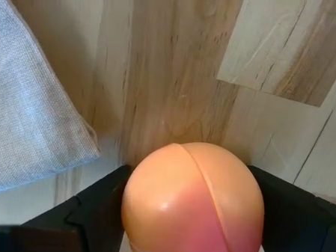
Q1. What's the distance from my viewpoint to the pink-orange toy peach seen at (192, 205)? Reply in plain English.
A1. The camera is 2.9 in from the pink-orange toy peach seen at (192, 205).

